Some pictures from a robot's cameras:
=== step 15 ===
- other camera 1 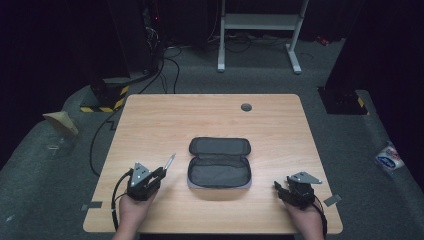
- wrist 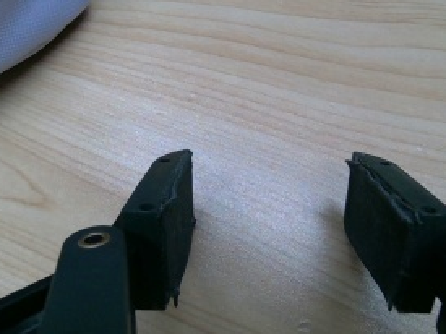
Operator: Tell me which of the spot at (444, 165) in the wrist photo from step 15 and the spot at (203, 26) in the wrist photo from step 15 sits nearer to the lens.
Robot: spot at (444, 165) in the wrist photo from step 15
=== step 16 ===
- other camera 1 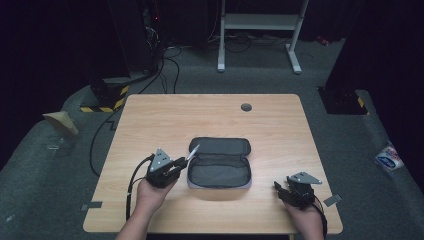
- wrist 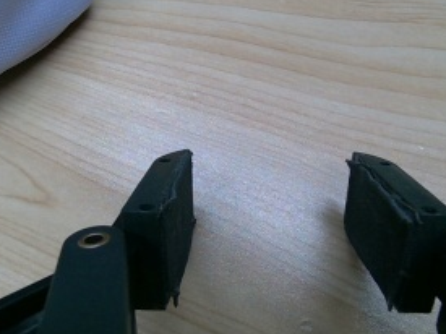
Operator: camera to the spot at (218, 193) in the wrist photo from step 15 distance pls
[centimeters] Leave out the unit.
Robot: 11.5
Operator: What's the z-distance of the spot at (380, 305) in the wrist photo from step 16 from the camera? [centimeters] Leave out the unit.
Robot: 9.6
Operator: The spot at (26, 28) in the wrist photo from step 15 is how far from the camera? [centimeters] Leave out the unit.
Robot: 13.2
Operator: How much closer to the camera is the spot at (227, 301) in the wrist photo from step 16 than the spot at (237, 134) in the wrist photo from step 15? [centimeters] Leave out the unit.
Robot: 2.7
